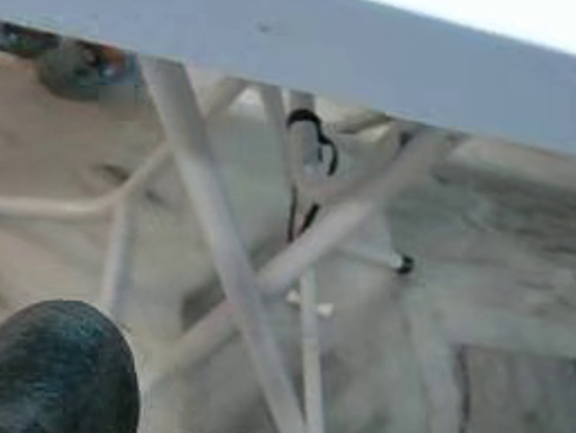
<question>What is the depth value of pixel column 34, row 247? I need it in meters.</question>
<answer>1.149 m</answer>
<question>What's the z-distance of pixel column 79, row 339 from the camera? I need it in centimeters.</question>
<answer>9.3 cm</answer>
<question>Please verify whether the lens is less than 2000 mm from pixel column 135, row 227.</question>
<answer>Yes</answer>
